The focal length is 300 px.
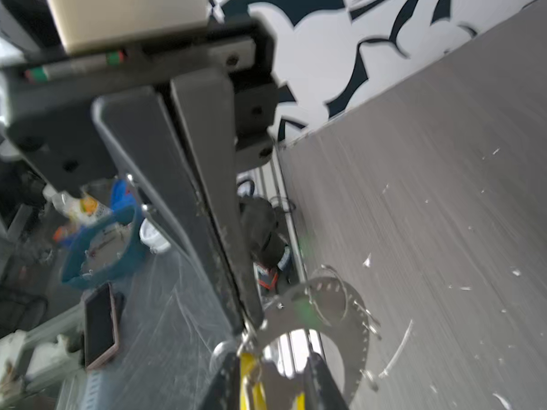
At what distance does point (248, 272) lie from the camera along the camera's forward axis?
9.5 cm

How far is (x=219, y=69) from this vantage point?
103mm

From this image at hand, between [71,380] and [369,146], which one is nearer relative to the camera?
[369,146]

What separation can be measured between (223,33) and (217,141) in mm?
49

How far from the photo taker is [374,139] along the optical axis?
22.94 inches

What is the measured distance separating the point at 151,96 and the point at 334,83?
65.7 cm

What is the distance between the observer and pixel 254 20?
0.121 m

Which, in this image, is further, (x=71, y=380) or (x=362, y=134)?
(x=71, y=380)

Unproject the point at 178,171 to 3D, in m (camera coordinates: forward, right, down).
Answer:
(0.093, -0.029, -0.010)

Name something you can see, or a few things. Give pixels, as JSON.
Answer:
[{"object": "pale perforated strip", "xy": [351, 337]}]

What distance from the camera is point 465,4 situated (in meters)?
0.603

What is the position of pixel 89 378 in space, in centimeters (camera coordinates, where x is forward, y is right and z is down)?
(63.4, -37.4, 33.0)

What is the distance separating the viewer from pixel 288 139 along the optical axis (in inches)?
30.49

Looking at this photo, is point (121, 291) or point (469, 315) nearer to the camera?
point (469, 315)

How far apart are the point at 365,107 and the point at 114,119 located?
62.2 cm

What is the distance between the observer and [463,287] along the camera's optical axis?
38.9 cm

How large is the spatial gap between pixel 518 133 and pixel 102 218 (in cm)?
91.2

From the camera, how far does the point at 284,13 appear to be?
567 mm
